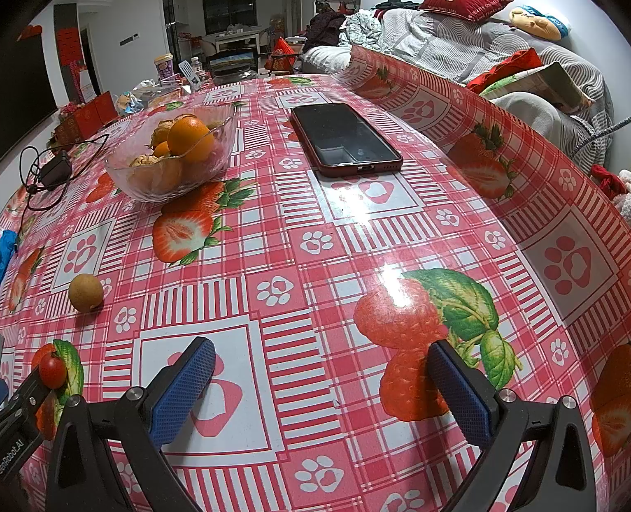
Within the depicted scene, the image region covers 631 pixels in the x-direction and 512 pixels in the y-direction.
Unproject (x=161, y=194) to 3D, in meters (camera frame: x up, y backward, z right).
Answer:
(0.048, -0.166, -0.118)

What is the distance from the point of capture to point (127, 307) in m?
0.12

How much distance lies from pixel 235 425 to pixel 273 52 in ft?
8.32

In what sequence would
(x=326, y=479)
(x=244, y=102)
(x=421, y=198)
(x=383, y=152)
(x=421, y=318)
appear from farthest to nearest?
1. (x=244, y=102)
2. (x=383, y=152)
3. (x=421, y=198)
4. (x=421, y=318)
5. (x=326, y=479)

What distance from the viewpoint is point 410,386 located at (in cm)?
9.8

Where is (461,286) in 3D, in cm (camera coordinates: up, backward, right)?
(-1.7, -12.8, 8.4)

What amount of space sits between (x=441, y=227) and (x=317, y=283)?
0.311 ft

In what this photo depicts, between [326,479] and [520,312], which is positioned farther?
[520,312]

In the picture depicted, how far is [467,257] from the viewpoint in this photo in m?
0.14

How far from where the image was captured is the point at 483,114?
0.18 meters

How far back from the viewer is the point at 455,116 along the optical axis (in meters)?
0.22

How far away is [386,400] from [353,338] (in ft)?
0.11

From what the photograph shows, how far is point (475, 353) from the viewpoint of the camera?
0.340 ft

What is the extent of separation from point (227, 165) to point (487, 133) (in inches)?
9.80

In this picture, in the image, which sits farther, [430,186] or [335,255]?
[430,186]

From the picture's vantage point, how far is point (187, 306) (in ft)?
0.41

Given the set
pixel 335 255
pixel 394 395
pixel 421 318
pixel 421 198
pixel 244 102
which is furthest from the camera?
pixel 244 102

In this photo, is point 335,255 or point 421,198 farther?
point 421,198

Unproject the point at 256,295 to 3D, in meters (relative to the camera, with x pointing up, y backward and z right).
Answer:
(-0.020, -0.129, -0.031)

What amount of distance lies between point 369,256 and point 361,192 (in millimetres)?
60

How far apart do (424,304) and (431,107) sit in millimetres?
255

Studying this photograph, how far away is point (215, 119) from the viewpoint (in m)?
0.20

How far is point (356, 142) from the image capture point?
0.21 metres
